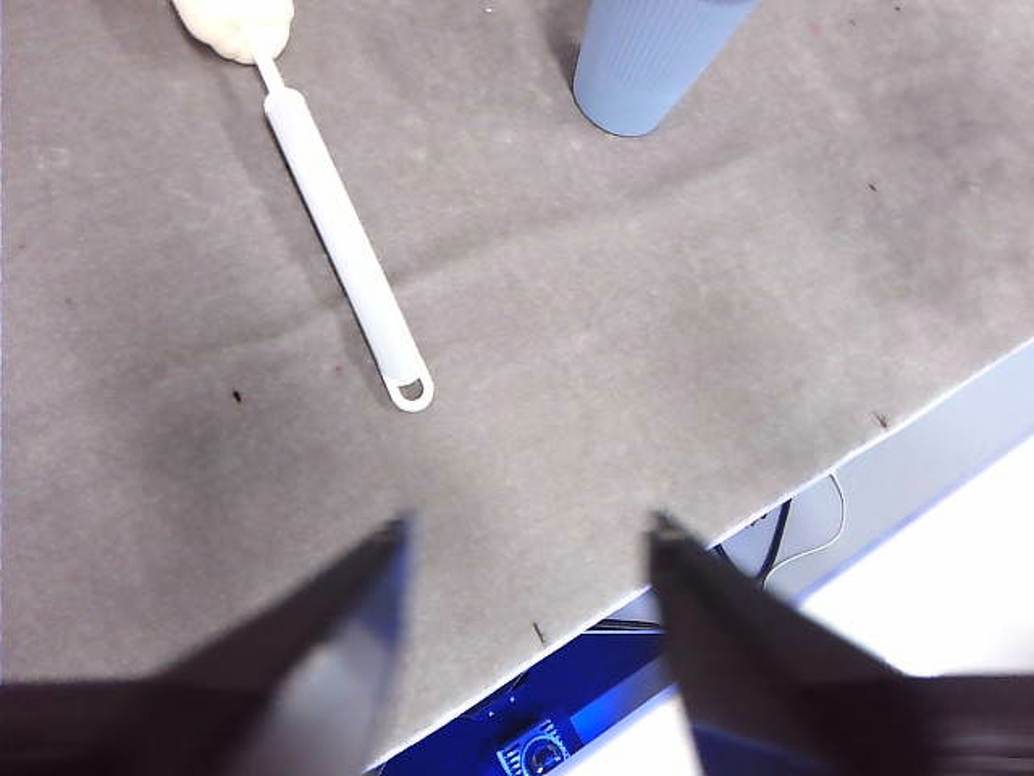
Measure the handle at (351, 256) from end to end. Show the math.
Physical span: about 16.8 cm
Edges: (275, 86), (420, 409)
Apparent span = sqrt((420 - 275)^2 + (409 - 86)^2) = 354 px
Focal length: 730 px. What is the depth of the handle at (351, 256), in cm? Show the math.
Distance from the camera = focal length * physical span / apparent span = 730 * 16.8 / 354 = 34.6 cm
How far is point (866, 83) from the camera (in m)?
0.50
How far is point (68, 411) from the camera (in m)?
0.29
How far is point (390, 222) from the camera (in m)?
0.36
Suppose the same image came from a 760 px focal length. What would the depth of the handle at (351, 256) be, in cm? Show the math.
Distance from the camera = focal length * physical span / apparent span = 760 * 16.8 / 354 = 36.1 cm
